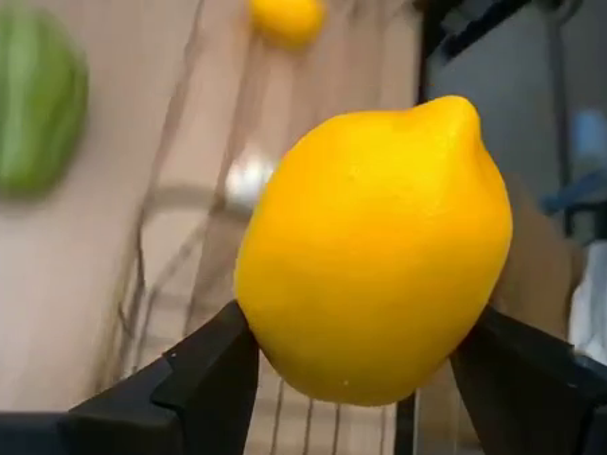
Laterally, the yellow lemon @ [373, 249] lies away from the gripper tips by 0.1 cm right.
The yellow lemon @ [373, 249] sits 7.5 cm from the camera.
